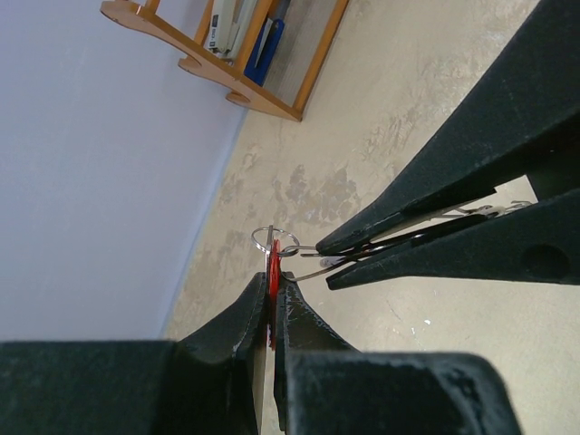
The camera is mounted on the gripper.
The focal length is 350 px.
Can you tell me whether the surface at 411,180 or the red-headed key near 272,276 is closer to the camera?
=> The surface at 411,180.
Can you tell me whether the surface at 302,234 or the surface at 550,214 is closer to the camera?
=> The surface at 550,214.
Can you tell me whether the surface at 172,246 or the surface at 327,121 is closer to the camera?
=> The surface at 327,121.
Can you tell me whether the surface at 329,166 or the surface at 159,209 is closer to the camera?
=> The surface at 329,166.
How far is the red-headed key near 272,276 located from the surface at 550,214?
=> 8.2 centimetres.
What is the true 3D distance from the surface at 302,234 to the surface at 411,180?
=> 47.6 centimetres.
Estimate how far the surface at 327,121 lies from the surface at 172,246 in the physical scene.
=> 41.3 centimetres.
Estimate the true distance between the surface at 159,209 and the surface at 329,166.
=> 35.3 centimetres.
